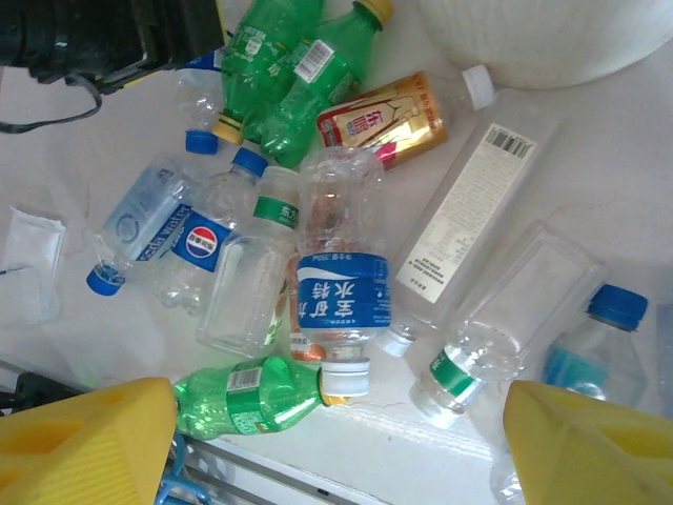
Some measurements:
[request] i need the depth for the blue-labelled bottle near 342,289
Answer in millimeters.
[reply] Its depth is about 251 mm.
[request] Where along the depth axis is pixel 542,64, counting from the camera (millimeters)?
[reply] 283 mm from the camera.
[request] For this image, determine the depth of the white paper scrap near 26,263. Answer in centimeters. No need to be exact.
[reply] 50 cm from the camera.
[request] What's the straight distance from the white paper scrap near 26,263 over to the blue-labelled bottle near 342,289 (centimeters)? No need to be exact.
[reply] It comes to 46 cm.
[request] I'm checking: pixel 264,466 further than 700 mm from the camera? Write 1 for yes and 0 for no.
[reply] 0
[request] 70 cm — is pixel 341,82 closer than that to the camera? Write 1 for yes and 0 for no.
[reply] 1
